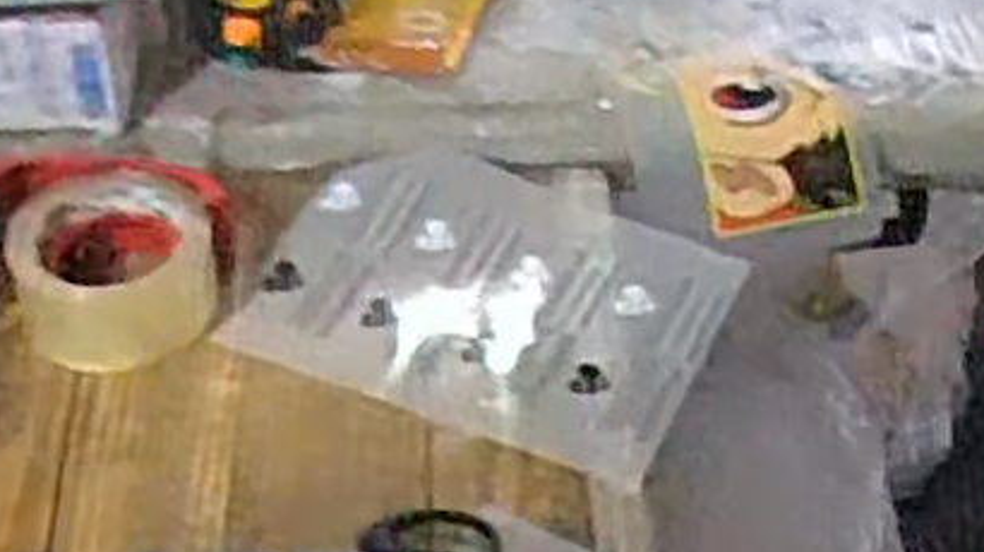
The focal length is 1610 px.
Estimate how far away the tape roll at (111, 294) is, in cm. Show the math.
Edges: (4, 262), (219, 262)
True size ≈ 11.0 cm
Size in the image = 219 − 4 = 215 px
Distance from the camera = focal length × true size ÷ size in the image = 1610 × 11.0 ÷ 215 = 82.4 cm
